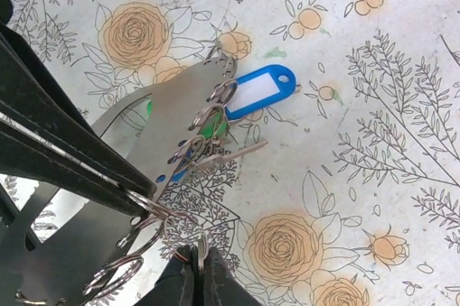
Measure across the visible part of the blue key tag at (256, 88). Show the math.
Actual size ≈ 2.1 cm
Endpoints: (250, 73), (265, 107)
Apparent size = √((265 - 250)² + (107 - 73)²) = 37 px
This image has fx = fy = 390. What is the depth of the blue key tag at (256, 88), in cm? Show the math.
Depth = focal length · actual size / apparent size = 390 · 2.1 / 37 = 22.1 cm
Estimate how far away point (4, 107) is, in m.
0.094
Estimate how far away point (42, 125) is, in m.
0.100
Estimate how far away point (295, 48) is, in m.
0.216
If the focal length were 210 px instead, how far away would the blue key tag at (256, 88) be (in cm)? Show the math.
Depth = focal length · actual size / apparent size = 210 · 2.1 / 37 = 11.9 cm
